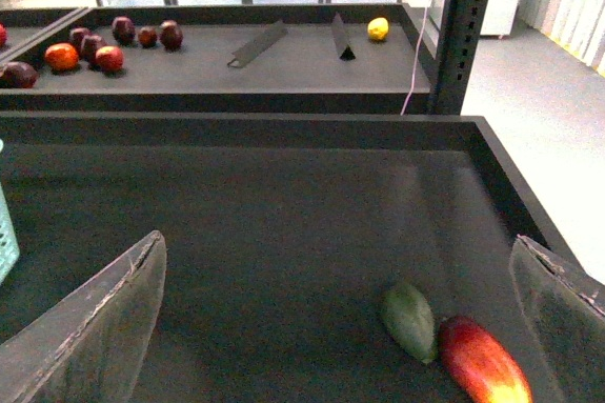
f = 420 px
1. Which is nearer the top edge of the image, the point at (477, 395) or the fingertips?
The fingertips are nearer the top of the image than the point at (477, 395).
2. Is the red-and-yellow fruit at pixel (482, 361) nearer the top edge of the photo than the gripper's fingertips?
No.
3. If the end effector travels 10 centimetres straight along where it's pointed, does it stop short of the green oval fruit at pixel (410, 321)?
Yes.
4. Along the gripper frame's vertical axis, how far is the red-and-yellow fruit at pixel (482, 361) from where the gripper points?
For the arm to point straight at the red-and-yellow fruit at pixel (482, 361), its up/down shift in the gripper frame is 33.3 centimetres down.
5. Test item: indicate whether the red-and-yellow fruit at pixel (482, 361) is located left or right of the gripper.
I'm going with right.
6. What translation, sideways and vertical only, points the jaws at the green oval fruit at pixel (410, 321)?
The move is 11.5 centimetres right and 33.6 centimetres down.
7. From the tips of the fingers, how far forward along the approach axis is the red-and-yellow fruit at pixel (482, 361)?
Roughly 19.2 centimetres.
